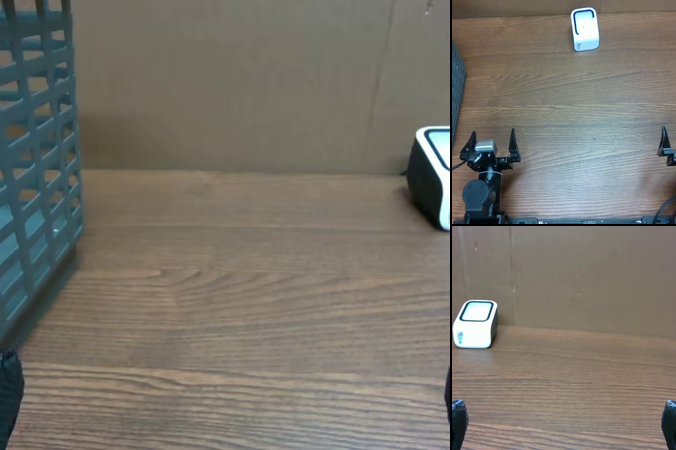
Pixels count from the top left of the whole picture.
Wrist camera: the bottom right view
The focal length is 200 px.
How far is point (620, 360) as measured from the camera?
19.40 inches

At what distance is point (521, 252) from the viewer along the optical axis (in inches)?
21.86

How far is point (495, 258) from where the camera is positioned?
566mm

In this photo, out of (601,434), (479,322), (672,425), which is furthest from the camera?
(479,322)

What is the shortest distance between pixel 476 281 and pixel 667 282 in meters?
0.554

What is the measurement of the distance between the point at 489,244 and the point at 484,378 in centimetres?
37.3

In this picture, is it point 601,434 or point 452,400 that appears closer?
point 601,434

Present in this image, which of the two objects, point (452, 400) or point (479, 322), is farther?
point (479, 322)

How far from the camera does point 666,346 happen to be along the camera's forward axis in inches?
22.53

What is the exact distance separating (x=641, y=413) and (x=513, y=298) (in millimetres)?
465

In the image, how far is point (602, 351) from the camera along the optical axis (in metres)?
0.526

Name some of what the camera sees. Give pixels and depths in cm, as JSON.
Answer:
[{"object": "brown cardboard wall", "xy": [616, 276], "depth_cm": 57.0}]

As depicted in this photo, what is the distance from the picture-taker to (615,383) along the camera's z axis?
0.410m

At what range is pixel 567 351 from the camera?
515 mm

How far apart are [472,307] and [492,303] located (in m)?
0.051

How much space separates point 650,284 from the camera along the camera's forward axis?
22.57 inches

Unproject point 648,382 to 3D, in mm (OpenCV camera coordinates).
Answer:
(176, 92, 419)

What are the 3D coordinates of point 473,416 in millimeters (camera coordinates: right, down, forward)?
(-140, 122, 313)
